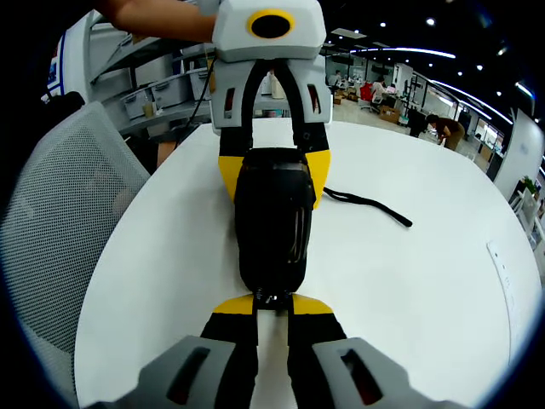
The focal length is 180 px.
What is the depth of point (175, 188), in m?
0.222
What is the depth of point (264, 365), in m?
0.087
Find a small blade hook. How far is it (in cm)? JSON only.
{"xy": [272, 298], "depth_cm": 10.6}
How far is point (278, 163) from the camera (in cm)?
10.1
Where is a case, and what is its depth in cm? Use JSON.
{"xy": [272, 217], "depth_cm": 9.1}
